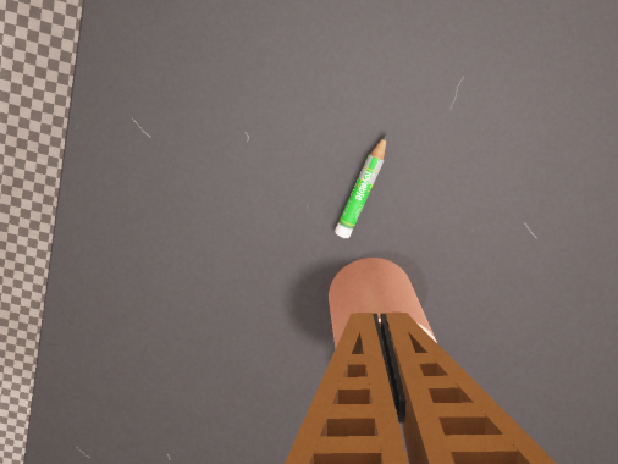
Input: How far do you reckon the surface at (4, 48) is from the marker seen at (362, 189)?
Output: 85.6 cm
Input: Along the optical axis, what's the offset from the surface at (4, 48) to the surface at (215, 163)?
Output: -53.9 cm
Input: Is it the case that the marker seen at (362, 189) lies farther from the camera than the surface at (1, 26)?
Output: No
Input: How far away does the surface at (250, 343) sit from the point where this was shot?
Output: 57.8 cm
